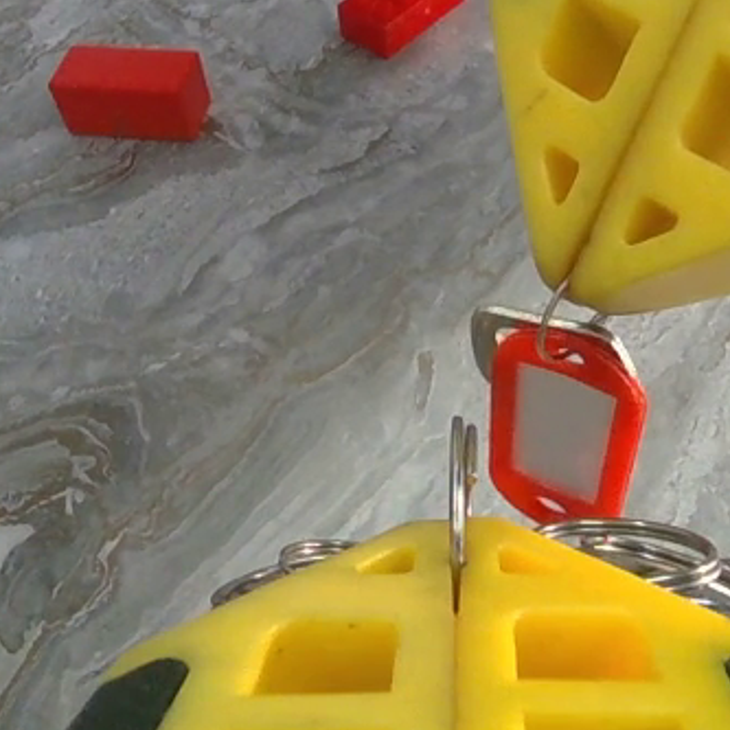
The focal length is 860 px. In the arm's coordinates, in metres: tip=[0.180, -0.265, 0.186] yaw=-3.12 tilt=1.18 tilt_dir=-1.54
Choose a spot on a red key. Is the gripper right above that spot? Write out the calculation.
Red key: pixel (560, 426)
Where the gripper would land: below the image
Error right in the image ≈ 0.015 m
Error up in the image ≈ 0.024 m
Image right, in the arm's axes = (cos(yaw), sin(yaw)) = (cos(-3.12), sin(-3.12)) = (-1.000, -0.022)
Image up, in the arm's axes = (-sin(yaw), cos(yaw)) = (0.022, -1.000)
Move = error right * image right + error up * image up = 0.015 * (-1.000, -0.022) + 0.024 * (0.022, -1.000) = (-0.014, -0.024) m
New position = tip + move = (0.180, -0.265) + (-0.014, -0.024) = (0.166, -0.289) m
Length of the move = sqrt((-0.014)^2 + (-0.024)^2) = 0.028 m
Lined up (within 0.02 m)? 0.028 >= 0.02, so no
